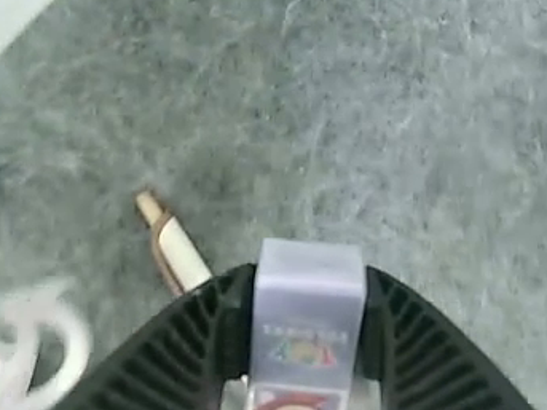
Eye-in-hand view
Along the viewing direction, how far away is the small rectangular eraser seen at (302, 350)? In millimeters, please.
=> About 124 millimeters.
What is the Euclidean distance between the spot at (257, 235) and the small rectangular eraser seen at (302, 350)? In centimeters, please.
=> About 13.4 centimeters.
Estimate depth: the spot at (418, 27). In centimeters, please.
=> About 24.5 centimeters.
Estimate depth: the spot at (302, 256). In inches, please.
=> About 5.1 inches.
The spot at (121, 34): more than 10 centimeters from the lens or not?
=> Yes.
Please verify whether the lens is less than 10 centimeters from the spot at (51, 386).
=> No.
